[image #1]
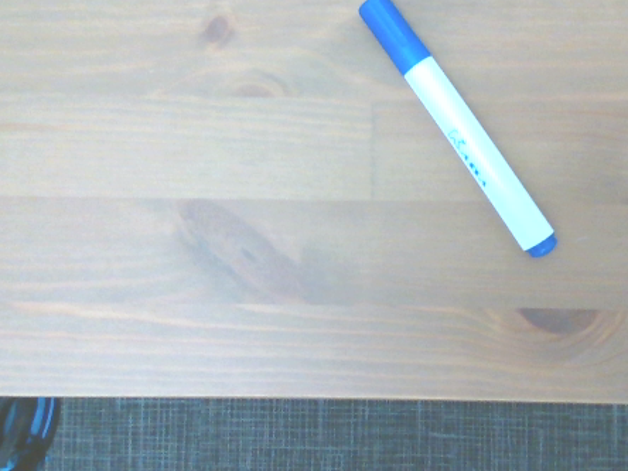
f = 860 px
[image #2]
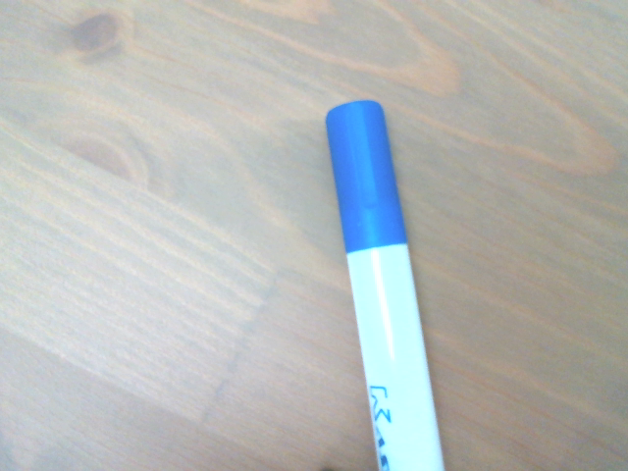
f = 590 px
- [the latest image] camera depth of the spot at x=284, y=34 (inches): 6.1
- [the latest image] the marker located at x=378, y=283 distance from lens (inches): 5.4
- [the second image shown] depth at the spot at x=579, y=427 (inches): 5.9
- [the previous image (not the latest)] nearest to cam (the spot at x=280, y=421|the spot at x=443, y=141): spot at x=443, y=141
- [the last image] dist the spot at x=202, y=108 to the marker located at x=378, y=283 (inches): 2.5
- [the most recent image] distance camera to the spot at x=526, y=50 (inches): 6.2
